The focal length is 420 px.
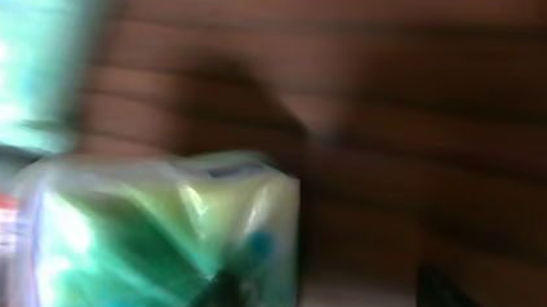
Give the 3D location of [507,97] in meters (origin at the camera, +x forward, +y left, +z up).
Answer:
(0.084, -0.050, 0.012)

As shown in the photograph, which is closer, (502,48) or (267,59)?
(502,48)

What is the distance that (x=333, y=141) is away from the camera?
0.100 metres

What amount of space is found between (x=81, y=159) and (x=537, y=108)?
0.408 ft

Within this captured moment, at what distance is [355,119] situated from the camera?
9.8cm

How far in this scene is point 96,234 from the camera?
0.090 m

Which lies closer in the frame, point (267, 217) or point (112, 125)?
point (267, 217)

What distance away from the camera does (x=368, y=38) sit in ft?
0.310

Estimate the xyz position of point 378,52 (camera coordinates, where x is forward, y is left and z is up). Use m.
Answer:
(0.094, -0.024, 0.023)

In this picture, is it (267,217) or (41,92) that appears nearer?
(267,217)

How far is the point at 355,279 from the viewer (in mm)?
102

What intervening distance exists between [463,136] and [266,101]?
0.048 m

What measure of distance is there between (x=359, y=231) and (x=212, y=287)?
0.037m

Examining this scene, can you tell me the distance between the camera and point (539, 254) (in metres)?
0.084

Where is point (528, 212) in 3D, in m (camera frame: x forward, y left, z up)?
(0.084, -0.055, -0.013)

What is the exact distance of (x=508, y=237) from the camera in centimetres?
8.6

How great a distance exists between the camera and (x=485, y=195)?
0.087 meters

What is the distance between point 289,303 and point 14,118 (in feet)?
0.277

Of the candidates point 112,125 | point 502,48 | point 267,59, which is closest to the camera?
point 502,48

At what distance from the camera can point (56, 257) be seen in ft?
0.305

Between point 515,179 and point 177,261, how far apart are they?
7.5cm

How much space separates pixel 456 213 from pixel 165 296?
6.6 cm

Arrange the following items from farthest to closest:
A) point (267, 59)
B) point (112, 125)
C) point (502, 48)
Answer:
point (112, 125)
point (267, 59)
point (502, 48)
